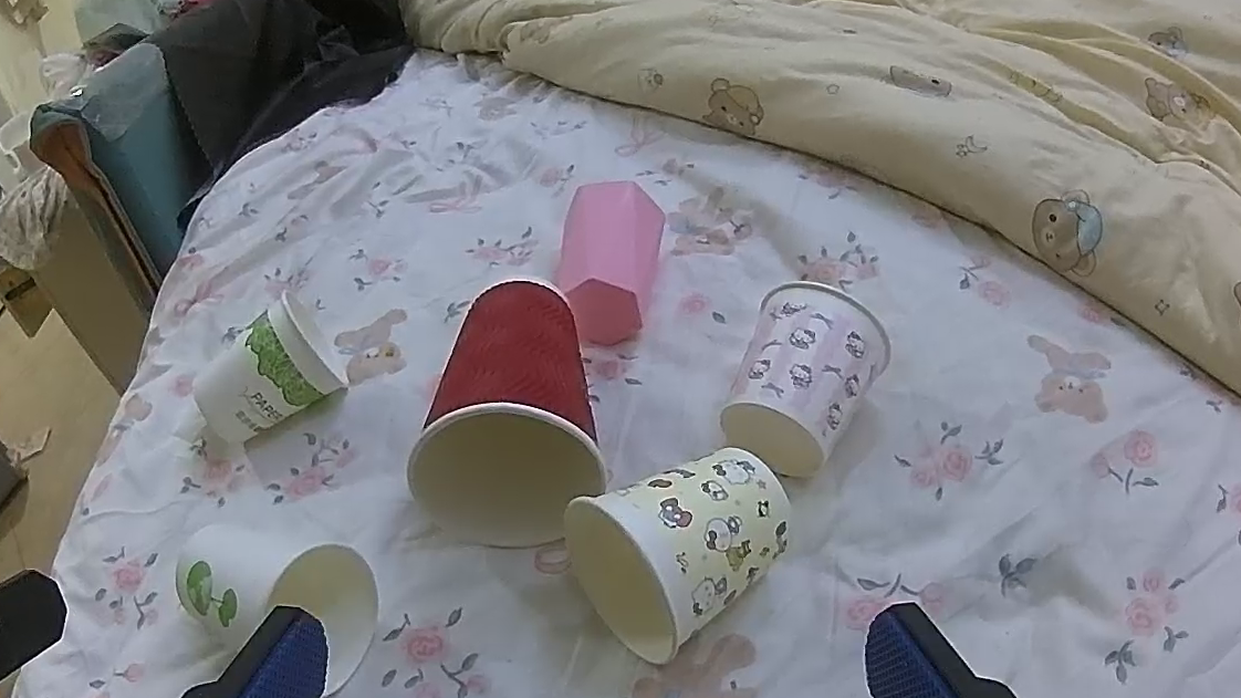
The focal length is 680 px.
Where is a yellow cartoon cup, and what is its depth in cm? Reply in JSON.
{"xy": [663, 551], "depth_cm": 22.9}
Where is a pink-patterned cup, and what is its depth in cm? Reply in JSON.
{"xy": [816, 351], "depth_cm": 29.4}
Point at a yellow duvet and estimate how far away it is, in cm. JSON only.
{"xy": [1067, 81], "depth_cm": 42.9}
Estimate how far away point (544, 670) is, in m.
0.272
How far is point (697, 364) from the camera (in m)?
0.380
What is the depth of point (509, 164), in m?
0.578
